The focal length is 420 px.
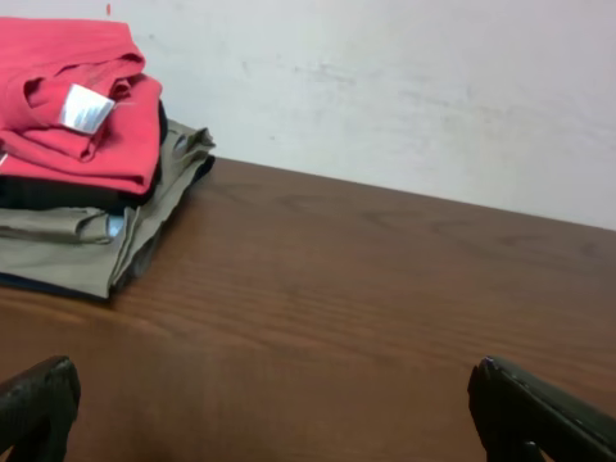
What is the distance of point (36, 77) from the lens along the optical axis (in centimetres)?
33.1

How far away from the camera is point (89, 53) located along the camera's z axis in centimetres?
37.0

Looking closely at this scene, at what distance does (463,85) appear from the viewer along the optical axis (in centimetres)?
60.1

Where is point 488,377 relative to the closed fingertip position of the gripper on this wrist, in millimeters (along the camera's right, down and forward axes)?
(47, -2, -1)

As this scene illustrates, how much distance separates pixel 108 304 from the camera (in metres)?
0.321

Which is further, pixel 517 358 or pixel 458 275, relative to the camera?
pixel 458 275

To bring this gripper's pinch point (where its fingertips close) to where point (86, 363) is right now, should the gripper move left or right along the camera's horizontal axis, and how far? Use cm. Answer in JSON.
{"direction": "left", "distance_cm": 14.2}

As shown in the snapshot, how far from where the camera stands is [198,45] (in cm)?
54.3

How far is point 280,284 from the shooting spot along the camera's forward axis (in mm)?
393

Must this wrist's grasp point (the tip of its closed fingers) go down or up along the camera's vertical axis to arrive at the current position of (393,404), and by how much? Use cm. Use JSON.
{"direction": "down", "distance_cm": 9.0}

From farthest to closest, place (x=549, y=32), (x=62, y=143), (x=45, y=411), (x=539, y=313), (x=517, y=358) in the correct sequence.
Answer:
(x=549, y=32), (x=539, y=313), (x=517, y=358), (x=62, y=143), (x=45, y=411)

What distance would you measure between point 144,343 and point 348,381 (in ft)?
0.501

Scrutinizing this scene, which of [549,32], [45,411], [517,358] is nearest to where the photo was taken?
[45,411]

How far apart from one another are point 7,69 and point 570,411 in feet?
1.409

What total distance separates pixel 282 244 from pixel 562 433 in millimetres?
392

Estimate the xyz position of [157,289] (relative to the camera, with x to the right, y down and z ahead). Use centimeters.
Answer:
(-13.0, 5.0, 35.0)

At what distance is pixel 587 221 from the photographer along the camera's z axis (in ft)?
2.402

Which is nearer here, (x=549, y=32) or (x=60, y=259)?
(x=60, y=259)

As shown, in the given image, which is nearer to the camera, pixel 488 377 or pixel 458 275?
pixel 488 377

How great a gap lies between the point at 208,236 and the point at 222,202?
3.20 inches

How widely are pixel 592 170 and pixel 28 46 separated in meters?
0.773

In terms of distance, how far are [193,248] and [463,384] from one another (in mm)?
269

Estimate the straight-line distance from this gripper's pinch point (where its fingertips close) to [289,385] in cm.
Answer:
21.3

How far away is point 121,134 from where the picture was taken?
34.7 cm

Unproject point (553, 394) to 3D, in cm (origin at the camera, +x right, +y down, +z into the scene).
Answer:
(4.5, 3.0, 7.9)

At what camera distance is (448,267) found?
1.602 ft

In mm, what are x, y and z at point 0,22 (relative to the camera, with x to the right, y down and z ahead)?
(-280, -190, 356)
